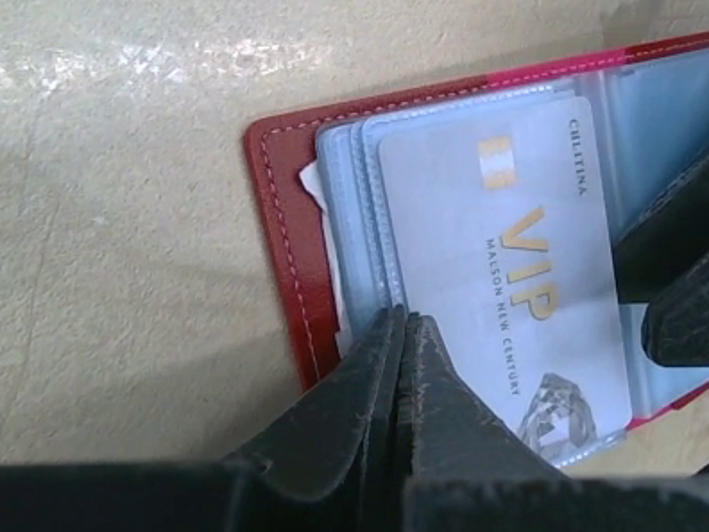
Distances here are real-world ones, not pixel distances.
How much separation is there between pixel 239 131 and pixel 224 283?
0.030m

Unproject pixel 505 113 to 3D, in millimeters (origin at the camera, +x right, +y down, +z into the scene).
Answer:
(34, -34, 154)

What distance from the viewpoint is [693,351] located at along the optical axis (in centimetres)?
13.7

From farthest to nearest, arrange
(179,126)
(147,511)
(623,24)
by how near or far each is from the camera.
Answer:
(623,24) > (179,126) > (147,511)

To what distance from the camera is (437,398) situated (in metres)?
0.097

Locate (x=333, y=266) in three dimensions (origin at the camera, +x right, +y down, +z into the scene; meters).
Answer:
(-0.004, 0.000, 0.149)

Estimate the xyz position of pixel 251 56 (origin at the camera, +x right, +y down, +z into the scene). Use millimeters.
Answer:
(-20, -42, 140)

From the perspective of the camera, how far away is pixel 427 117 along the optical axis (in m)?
0.148

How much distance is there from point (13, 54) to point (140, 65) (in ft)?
0.066

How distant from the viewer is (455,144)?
0.150 metres

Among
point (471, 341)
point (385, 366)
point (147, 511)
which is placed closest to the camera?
point (147, 511)

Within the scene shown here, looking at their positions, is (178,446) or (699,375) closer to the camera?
(178,446)

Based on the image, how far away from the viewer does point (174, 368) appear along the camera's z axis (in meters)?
0.140

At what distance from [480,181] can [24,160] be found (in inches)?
3.48

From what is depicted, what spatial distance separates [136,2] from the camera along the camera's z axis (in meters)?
0.128

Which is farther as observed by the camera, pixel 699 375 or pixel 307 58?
pixel 699 375

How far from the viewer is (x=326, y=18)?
146 millimetres

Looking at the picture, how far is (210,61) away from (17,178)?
0.040 m

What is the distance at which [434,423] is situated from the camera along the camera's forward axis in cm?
8.8

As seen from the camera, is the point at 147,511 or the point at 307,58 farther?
the point at 307,58

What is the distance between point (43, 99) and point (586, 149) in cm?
11.5

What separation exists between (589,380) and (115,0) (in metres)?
0.133

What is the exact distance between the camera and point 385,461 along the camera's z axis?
82mm
